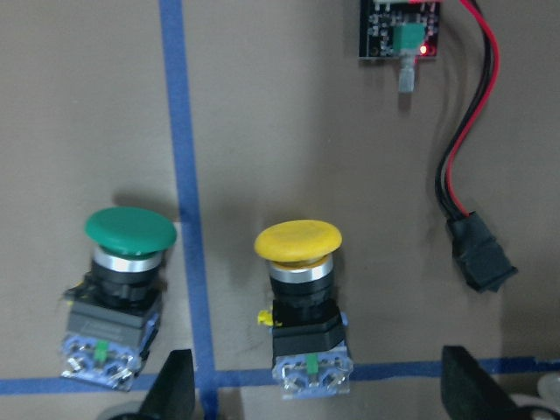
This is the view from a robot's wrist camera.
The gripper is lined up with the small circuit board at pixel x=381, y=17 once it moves 1.2 in to the right and 5.4 in up.
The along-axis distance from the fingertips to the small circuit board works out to 1.2 in.
